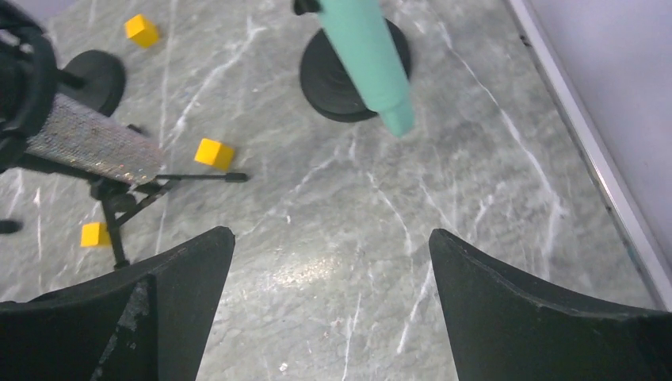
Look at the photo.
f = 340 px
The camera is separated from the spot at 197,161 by 388 mm.
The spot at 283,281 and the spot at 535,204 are 234 mm apart.
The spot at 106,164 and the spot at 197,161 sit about 149 mm from each other.
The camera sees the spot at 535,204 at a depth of 282 mm.
